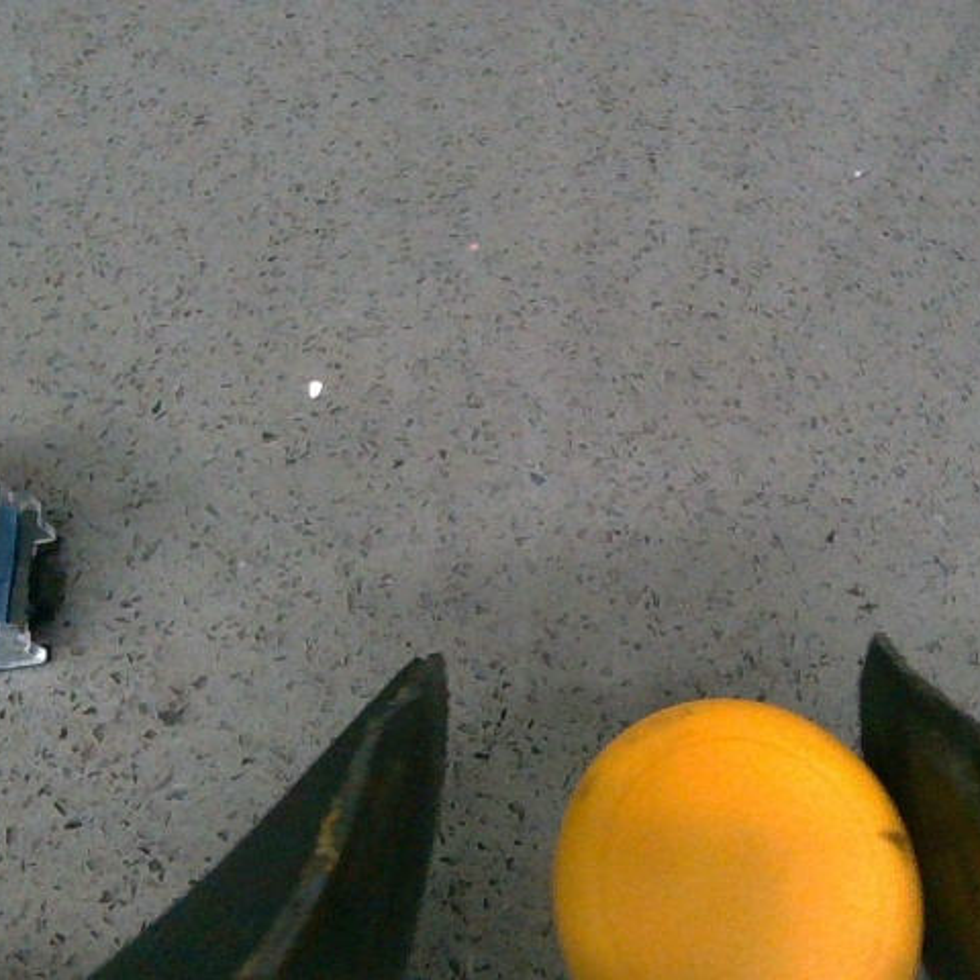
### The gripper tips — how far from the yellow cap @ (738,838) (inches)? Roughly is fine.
approx. 1 inch

